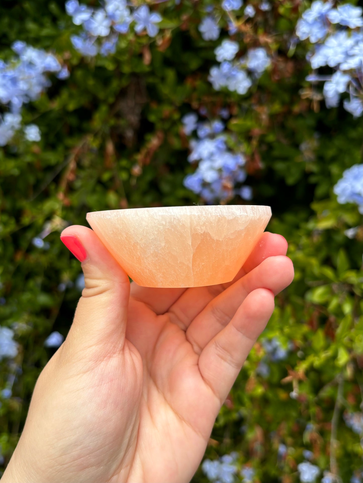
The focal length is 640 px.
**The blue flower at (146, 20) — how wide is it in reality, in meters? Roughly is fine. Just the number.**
0.03

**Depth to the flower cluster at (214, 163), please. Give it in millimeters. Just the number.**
643

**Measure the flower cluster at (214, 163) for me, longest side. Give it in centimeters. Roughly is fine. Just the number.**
9

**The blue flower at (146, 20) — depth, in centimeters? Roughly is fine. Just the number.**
61

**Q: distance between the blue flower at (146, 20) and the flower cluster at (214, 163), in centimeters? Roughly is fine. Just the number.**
15

